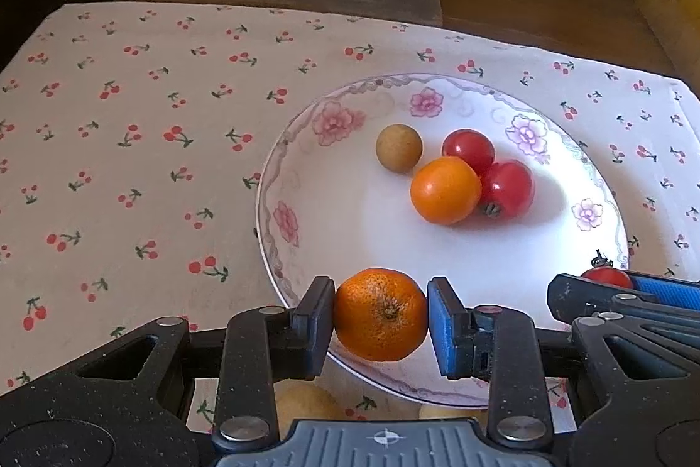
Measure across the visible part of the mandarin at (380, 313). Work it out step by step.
True size ≈ 3.0 cm
Opposite edges: (380, 268), (380, 362)
Size in pixels = 362 - 268 = 94 px
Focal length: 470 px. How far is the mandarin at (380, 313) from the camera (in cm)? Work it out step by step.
Distance = focal length · true size / size in pixels = 470 · 3.0 / 94 = 15.0 cm
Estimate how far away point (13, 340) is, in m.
0.162
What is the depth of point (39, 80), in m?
0.255
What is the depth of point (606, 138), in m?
0.318
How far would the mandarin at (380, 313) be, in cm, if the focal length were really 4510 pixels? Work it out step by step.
Distance = focal length · true size / size in pixels = 4510 · 3.0 / 94 = 143.9 cm
